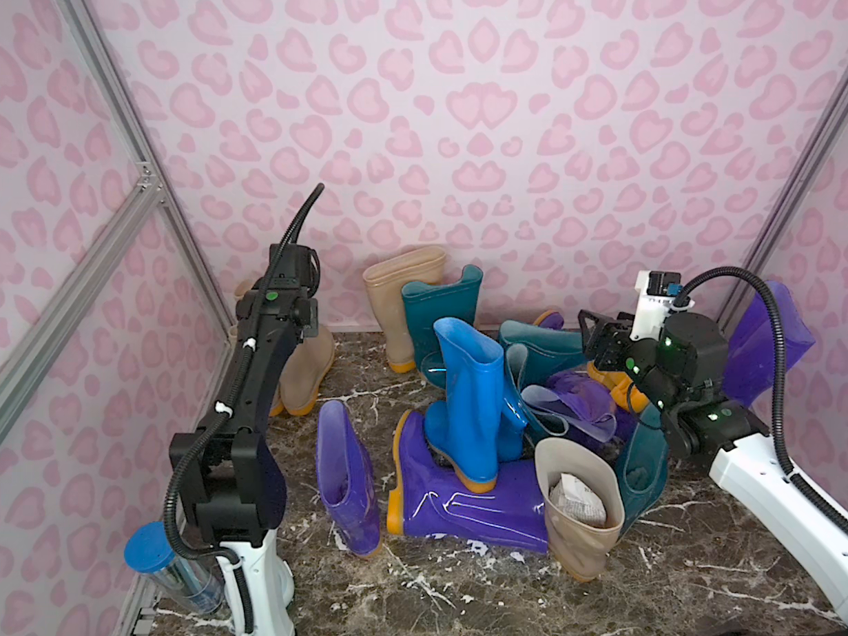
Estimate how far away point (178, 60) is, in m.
0.831
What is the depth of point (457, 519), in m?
0.867
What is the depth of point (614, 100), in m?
0.888
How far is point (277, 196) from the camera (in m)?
1.012
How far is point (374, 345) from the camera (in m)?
1.212
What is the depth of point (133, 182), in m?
0.916
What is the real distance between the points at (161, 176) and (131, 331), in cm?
28.8
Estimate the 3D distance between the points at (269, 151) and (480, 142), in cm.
38.6
